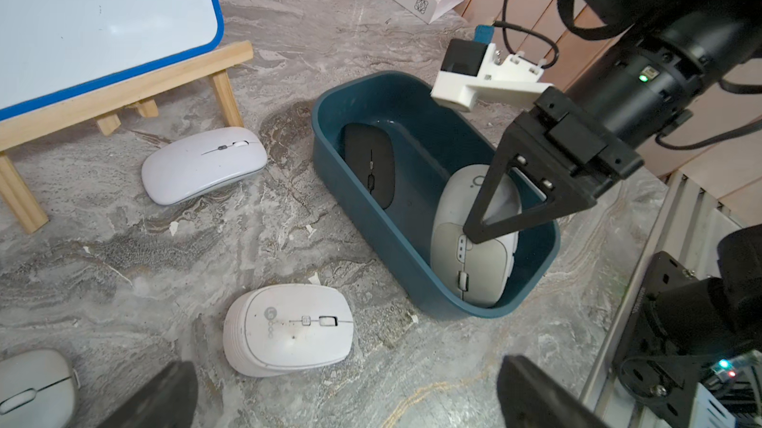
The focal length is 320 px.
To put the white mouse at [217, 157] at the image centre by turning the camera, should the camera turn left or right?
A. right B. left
B. left

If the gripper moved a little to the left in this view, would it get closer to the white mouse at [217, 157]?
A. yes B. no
A. yes

